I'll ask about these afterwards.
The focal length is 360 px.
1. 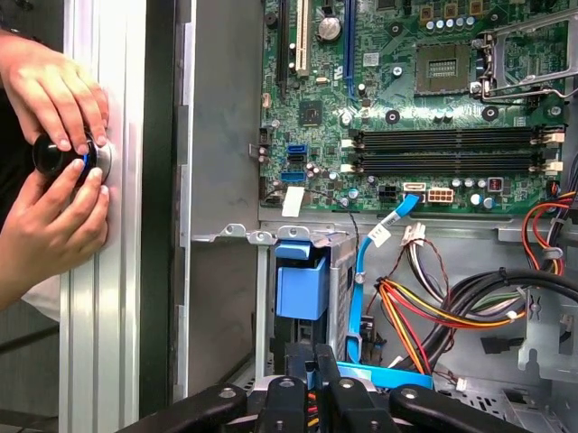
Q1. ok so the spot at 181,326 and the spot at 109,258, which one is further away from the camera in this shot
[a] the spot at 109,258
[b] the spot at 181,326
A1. a

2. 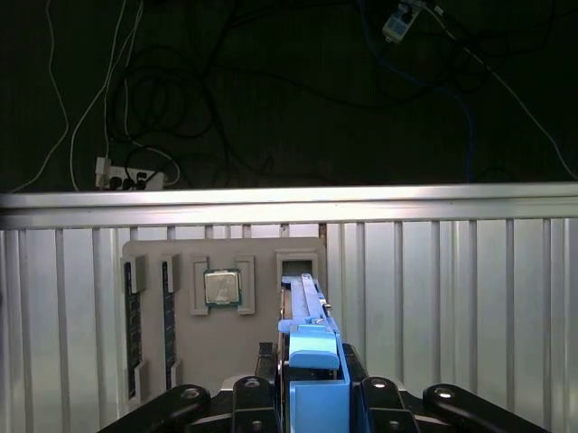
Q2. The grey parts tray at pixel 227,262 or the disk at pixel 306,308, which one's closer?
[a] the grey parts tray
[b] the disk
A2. b

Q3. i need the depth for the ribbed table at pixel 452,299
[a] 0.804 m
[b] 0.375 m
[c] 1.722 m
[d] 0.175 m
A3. b

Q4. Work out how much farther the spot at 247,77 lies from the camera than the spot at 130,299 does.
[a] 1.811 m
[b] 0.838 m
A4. b

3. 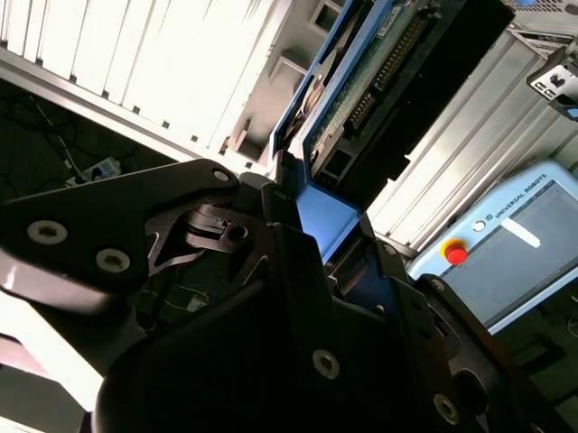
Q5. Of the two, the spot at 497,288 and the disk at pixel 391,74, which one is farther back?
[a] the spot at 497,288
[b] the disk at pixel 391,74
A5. a

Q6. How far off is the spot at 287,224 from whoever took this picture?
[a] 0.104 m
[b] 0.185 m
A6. a

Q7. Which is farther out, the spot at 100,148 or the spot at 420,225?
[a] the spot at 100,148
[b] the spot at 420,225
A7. a

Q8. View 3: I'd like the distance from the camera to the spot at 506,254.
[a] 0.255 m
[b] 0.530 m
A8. b

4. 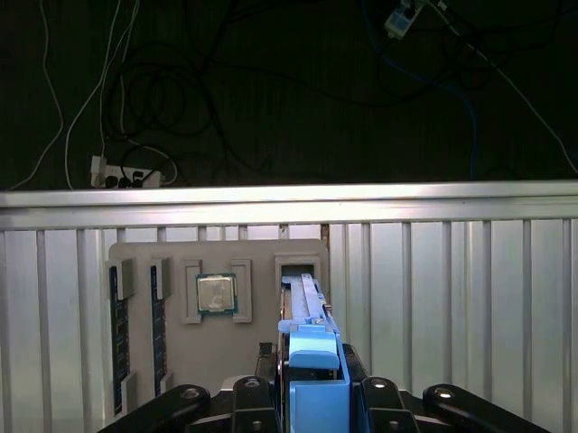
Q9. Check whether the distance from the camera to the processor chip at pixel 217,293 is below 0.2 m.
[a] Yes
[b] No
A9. b

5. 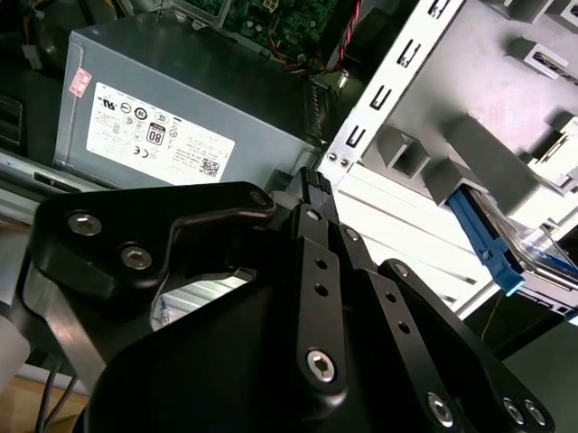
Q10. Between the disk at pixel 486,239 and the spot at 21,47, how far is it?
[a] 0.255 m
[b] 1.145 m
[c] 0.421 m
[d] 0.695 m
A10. c

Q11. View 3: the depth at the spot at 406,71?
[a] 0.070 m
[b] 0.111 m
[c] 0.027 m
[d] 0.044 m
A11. b

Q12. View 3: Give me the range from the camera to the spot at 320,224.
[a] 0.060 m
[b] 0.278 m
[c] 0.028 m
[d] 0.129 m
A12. d

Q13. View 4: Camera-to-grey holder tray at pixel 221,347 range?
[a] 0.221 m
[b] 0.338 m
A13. b

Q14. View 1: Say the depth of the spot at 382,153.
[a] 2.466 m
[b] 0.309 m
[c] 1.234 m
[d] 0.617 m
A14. b

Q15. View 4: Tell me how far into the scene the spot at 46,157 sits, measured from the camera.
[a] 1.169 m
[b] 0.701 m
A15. a

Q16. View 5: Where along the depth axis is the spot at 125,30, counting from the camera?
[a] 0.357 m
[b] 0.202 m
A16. b

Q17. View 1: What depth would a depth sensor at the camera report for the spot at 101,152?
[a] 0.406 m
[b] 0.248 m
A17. a

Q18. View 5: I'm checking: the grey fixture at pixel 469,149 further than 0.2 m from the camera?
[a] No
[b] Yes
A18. b

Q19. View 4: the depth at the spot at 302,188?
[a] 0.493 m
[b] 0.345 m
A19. b

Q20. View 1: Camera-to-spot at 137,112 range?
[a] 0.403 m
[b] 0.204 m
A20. a

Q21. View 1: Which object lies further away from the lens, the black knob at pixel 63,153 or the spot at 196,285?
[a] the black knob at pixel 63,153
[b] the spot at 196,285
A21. a

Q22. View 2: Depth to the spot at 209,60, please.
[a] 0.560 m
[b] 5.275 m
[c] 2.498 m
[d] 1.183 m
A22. d

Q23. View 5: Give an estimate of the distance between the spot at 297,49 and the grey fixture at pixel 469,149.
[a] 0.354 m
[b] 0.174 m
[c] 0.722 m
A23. b

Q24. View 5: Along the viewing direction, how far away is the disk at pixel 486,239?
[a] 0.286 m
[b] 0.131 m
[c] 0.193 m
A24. a

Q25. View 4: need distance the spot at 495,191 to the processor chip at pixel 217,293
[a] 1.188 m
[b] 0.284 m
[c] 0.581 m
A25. b

